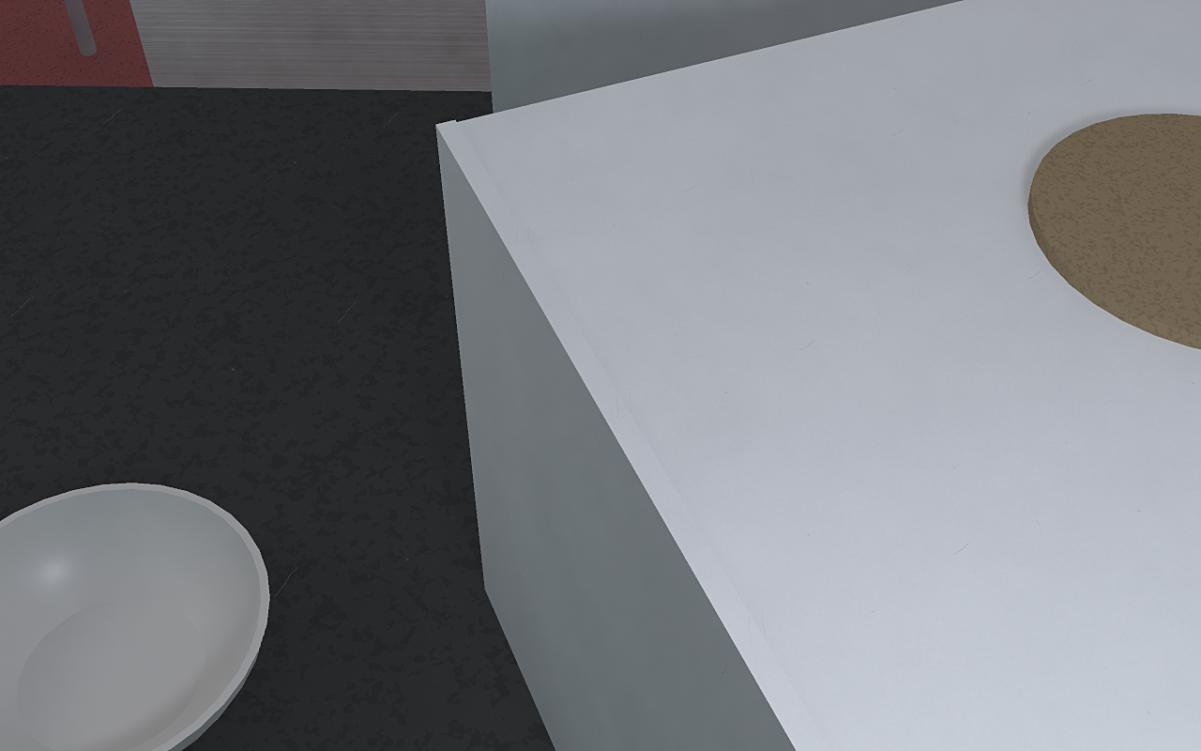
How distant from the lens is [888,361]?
300 millimetres

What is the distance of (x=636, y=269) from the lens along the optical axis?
32.2 centimetres

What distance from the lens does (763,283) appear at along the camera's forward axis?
318 mm

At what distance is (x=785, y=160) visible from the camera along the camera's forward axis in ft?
1.155

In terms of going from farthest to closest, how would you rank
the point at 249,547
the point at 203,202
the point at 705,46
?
the point at 203,202
the point at 705,46
the point at 249,547

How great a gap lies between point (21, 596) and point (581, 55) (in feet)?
0.984

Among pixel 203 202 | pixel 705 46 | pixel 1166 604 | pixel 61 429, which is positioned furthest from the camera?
pixel 203 202

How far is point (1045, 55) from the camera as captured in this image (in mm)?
387

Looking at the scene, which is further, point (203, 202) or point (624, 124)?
point (203, 202)

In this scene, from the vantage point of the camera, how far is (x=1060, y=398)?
0.292 metres

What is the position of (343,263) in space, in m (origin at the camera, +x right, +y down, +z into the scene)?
(-0.124, -0.054, 0.649)

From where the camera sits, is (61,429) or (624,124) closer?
(624,124)

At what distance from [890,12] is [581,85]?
0.133 m

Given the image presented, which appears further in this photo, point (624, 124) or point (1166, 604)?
point (624, 124)

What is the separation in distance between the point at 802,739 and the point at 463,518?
0.319 meters

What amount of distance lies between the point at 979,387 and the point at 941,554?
0.048m

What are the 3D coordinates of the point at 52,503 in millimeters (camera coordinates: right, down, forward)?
(-204, 48, 499)

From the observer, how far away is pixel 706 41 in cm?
52.0

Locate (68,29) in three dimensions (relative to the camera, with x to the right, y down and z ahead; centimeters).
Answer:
(-95.2, -61.8, 239.7)

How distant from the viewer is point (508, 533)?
43.5cm

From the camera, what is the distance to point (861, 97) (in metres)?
0.372

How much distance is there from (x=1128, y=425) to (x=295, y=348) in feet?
1.341

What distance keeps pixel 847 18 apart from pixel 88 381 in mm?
359
